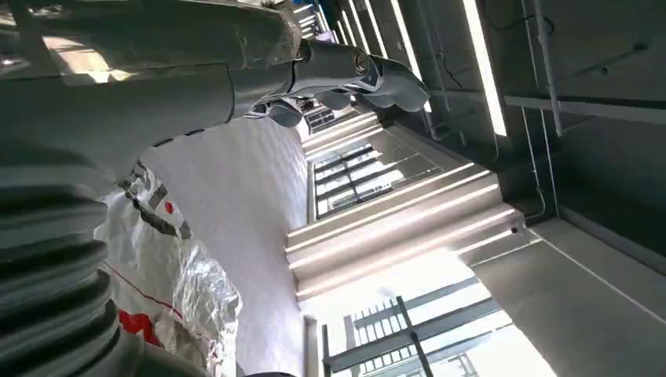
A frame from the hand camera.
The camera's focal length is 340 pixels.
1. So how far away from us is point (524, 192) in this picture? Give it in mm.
3635 mm
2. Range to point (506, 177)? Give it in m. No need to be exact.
3.55 m
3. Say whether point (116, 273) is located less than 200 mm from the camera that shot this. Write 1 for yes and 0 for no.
0
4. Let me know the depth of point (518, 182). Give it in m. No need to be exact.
3.59 m
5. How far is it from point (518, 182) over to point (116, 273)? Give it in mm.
3892 mm
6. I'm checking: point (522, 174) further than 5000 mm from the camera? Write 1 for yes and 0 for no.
0
